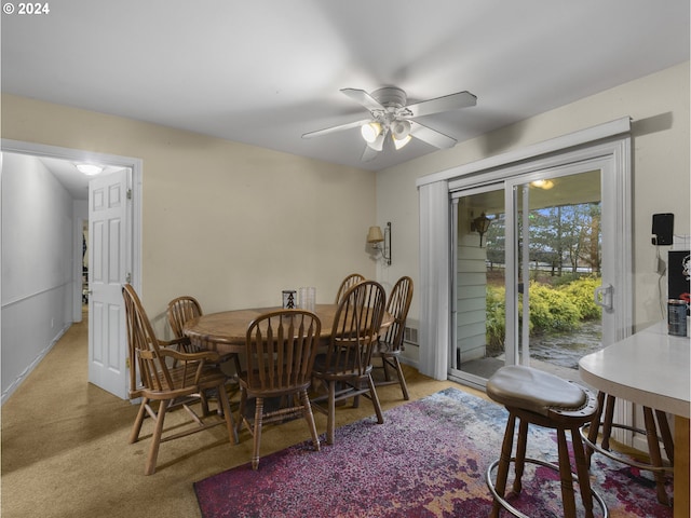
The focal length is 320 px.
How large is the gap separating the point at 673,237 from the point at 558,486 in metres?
1.59

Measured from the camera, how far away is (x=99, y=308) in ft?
9.99

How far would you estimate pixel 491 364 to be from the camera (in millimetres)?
3229

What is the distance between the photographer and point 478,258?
3.29 m

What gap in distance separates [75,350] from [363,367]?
14.2 feet

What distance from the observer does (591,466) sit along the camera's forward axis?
6.29 feet

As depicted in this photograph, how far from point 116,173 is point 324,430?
2.84 metres

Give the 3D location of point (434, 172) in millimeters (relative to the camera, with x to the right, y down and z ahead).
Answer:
(962, -938, 3494)

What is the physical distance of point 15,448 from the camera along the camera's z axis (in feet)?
6.89

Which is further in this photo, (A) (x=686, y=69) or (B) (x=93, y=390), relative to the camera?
(B) (x=93, y=390)

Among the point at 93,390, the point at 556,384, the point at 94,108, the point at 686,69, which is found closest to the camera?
the point at 556,384

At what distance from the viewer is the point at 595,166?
92.1 inches

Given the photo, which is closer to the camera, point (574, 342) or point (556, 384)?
point (556, 384)

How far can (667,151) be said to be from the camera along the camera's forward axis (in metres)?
2.00

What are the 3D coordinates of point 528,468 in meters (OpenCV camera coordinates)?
(1.07, 1.23, 1.89)

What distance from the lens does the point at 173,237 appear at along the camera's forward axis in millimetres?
2910

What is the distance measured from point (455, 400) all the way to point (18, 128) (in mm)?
3958

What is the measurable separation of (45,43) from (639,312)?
153 inches

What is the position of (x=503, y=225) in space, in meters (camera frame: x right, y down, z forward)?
(1.49, -0.32, 3.04)

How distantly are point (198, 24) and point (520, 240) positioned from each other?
109 inches

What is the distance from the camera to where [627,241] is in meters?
2.14

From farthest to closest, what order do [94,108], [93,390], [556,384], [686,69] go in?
[93,390] > [94,108] > [686,69] > [556,384]

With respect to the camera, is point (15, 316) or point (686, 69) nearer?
point (686, 69)
